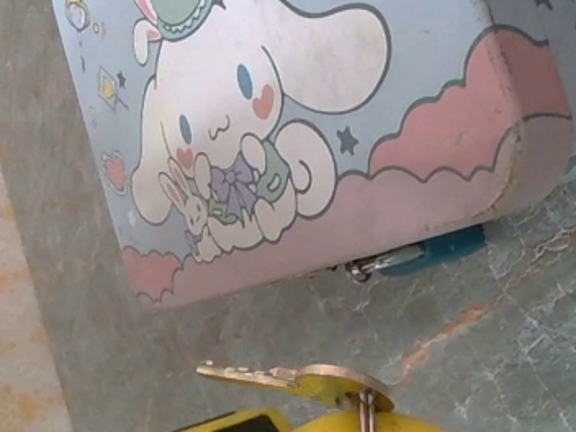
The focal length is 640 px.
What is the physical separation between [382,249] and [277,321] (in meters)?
0.189

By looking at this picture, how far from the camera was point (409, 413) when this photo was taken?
0.242 m

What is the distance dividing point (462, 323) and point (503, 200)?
12.0 cm

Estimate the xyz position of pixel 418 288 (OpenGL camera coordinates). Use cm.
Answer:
(4.6, -2.6, -22.5)

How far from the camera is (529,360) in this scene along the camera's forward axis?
0.190 meters

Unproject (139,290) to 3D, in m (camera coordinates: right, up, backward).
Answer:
(-0.050, -0.026, -0.230)

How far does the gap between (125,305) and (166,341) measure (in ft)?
0.206

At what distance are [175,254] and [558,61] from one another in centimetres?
13.0

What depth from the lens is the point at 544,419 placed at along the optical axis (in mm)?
189

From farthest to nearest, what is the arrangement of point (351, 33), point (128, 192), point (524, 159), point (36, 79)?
point (36, 79), point (128, 192), point (351, 33), point (524, 159)

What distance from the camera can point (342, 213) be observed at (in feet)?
0.427

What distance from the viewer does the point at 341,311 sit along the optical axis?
0.264 m

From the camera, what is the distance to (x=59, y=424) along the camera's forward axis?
73.1 centimetres

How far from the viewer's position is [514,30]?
96mm

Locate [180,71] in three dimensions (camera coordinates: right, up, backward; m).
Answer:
(-0.028, 0.038, -0.174)

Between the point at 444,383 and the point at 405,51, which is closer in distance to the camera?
the point at 405,51

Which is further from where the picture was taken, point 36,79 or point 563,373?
point 36,79

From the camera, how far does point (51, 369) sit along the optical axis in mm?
743

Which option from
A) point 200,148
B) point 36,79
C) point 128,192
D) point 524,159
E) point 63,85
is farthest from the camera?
point 36,79

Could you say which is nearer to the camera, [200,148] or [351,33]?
[351,33]

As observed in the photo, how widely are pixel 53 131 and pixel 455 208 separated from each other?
477 mm

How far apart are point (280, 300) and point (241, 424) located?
0.167 meters

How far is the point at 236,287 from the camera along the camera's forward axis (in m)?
0.173
